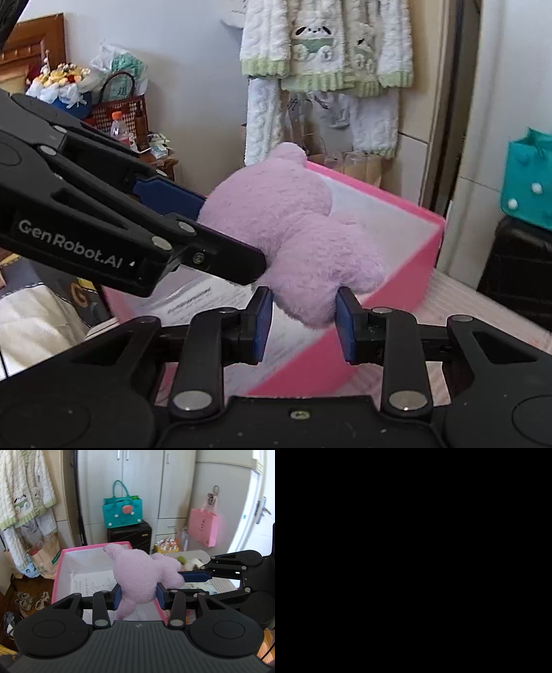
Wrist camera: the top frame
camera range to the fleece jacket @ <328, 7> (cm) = 89.0
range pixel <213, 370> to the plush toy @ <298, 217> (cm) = 9.6
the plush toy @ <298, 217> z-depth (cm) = 15.7
